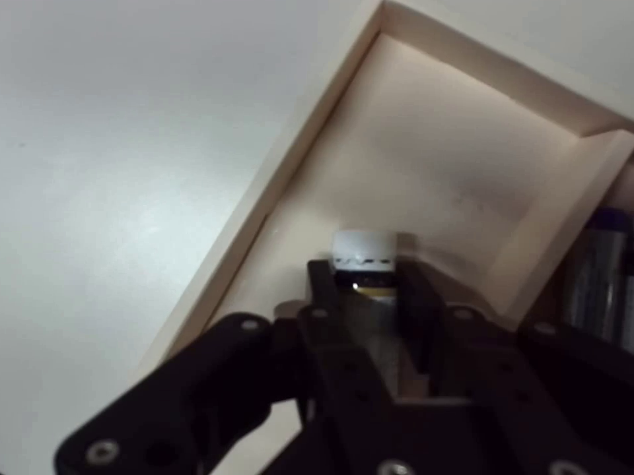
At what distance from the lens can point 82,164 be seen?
198 millimetres

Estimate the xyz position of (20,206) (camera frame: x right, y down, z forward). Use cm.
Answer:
(-12.8, -1.4, 20.0)

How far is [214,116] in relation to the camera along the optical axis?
0.19 metres

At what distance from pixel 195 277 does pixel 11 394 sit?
0.338 feet

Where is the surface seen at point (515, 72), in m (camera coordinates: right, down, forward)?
(0.068, -0.057, 0.174)

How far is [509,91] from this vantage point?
0.599 ft

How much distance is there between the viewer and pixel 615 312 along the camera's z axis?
0.16m

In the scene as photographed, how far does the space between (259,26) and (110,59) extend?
64mm

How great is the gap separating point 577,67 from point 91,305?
210 millimetres

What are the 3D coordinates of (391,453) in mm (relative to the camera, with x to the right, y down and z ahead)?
(11, 32, 73)

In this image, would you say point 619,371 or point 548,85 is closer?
point 619,371

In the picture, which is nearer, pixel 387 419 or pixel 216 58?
pixel 387 419

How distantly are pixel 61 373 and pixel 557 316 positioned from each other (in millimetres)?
196

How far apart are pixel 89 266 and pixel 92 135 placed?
2.19 inches

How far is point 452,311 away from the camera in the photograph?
0.13 meters

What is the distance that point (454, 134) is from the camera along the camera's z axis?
0.18 meters

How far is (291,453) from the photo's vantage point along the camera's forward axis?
0.274 ft

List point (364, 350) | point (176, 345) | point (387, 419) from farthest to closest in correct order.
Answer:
point (176, 345) → point (364, 350) → point (387, 419)

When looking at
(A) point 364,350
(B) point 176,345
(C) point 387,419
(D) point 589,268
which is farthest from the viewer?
(B) point 176,345

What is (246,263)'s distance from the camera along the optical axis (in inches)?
7.37

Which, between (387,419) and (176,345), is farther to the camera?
(176,345)

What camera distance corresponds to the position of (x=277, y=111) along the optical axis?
0.19 metres
